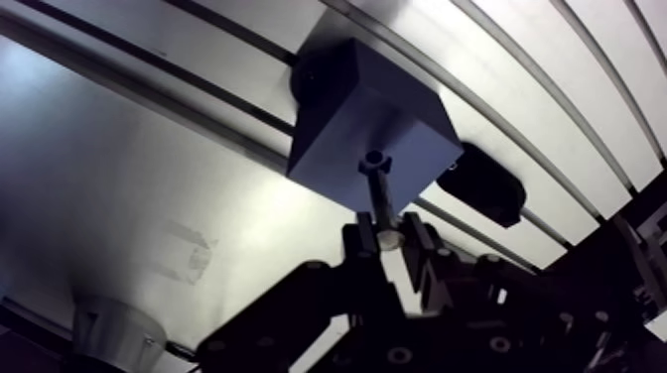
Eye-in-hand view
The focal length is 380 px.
How far into the scene is the blue block seen at x=367, y=124, counting from the camera? A rough figure will do. 197 mm
Measure the surface at x=34, y=69 to the blue block seen at x=367, y=124, straight line. A rough figure will do. 263 mm
So how much further back is the surface at x=13, y=259 than the surface at x=280, y=52, then? A rough figure will do. 164 mm
Find the distance between the surface at x=101, y=105 and the camera. A rough figure will do. 255 mm
depth from camera for the surface at x=391, y=235
A rough figure will do. 166 mm
Say which is more distant from the camera: the surface at x=29, y=93 or the surface at x=160, y=275. the surface at x=160, y=275
Find the depth of the surface at x=34, y=69. A rough figure will do. 231 mm
For the log: distance between the surface at x=13, y=259 and the surface at x=280, y=52? A rough figure will do. 487 mm
